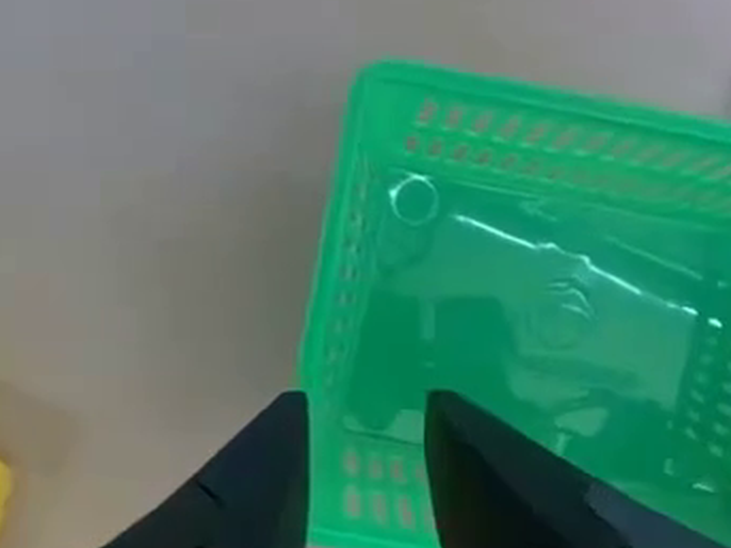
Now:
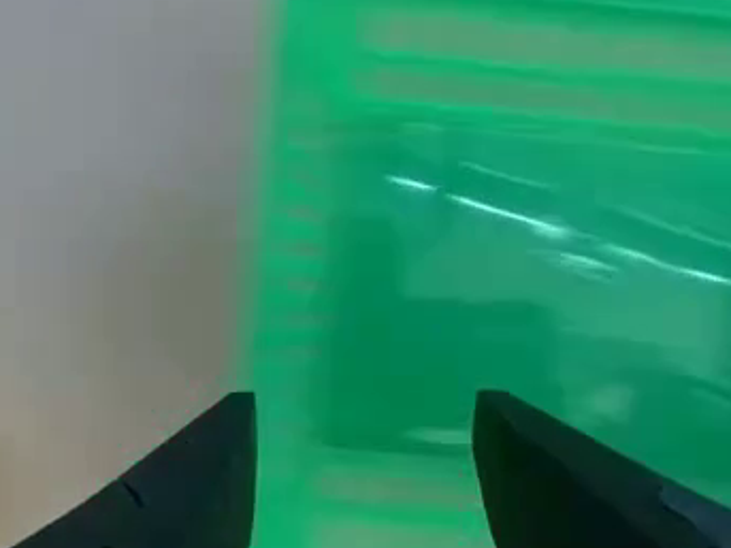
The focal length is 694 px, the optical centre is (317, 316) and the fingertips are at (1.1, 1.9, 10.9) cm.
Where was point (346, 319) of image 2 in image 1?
[368, 325]
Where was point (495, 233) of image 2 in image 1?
[504, 267]
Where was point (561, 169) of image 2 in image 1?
[562, 223]
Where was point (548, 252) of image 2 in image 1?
[548, 286]
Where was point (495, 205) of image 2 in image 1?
[507, 246]
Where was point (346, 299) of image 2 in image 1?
[369, 309]
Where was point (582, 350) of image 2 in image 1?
[565, 370]
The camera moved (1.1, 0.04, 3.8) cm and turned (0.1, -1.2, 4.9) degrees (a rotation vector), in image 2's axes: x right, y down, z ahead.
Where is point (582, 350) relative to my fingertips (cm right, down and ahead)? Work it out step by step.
Match in image 1: (565, 370)
Lens distortion: too large to triangulate
Depth ~ 16.7 cm
Right of the camera = (x - centre x) * depth / focal length = (582 - 317) * 16.7 / 694 = 6.4 cm
Down from the camera = (y - centre y) * depth / focal length = (350 - 316) * 16.7 / 694 = 0.8 cm
From the fingertips = (right, down, depth) - fingertips = (6.4, 0.8, 16.7) - (1.1, 1.9, 10.9) = (5.3, -1.1, 5.8) cm
Between the fingers? no
